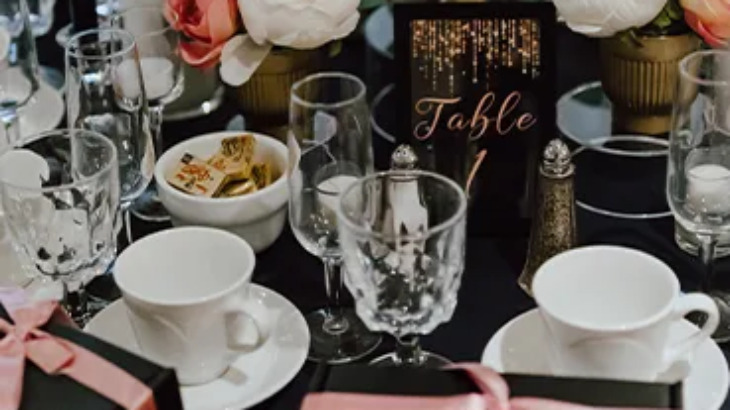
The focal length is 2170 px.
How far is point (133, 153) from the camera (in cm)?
156.5
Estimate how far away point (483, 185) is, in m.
1.59
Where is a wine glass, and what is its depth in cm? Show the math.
Pixel: (321, 191)
Edges: (325, 72), (335, 363)
Apparent span = √((335 − 325)² + (363 − 72)²) = 291 px
True span ≈ 20.1 cm
Depth = focal length × true span ÷ apparent span = 2170 × 20.1 ÷ 291 = 149.9 cm
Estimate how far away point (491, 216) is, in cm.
159.5
